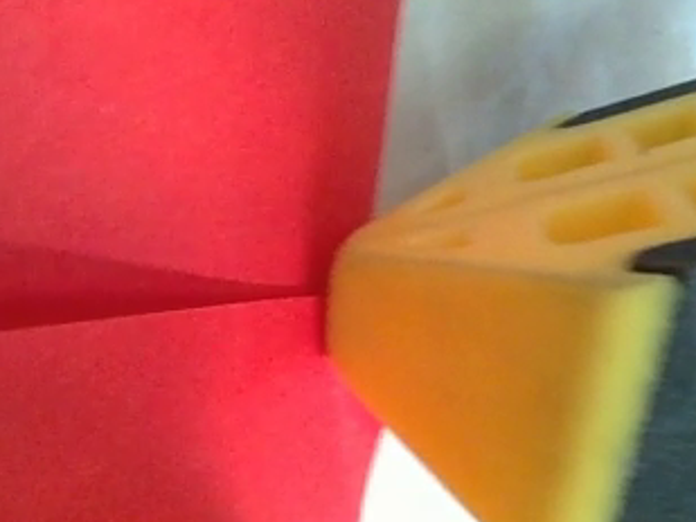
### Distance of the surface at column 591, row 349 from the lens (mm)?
65 mm.

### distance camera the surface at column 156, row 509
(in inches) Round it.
4 in.

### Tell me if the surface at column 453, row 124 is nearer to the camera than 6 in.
Yes.

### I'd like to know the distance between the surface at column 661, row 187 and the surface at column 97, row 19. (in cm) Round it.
5 cm.

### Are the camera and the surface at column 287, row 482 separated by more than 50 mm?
Yes.

